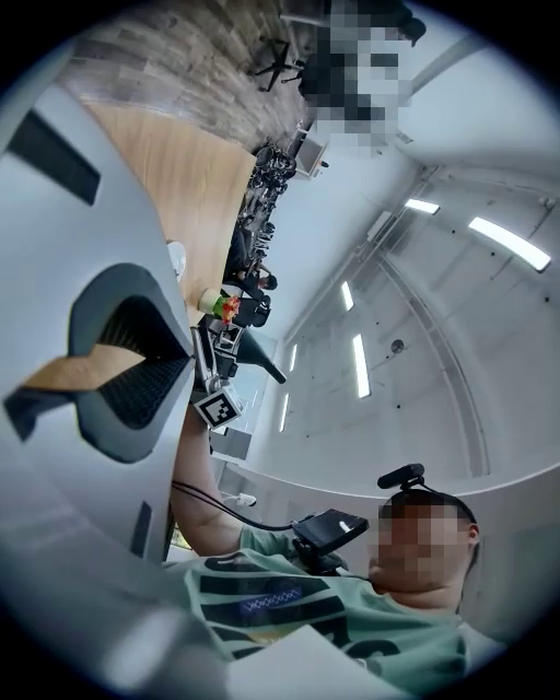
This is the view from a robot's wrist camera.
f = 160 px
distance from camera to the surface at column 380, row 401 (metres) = 2.81
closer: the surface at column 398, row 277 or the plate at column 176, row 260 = plate at column 176, row 260
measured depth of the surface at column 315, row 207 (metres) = 3.73
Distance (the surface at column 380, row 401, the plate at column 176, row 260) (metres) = 3.55
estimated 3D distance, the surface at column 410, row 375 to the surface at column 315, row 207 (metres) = 4.86
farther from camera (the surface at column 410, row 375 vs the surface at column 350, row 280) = surface at column 350, row 280
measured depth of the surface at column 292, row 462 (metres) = 4.82
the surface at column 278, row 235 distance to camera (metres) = 4.53
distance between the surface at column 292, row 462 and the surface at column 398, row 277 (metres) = 6.06
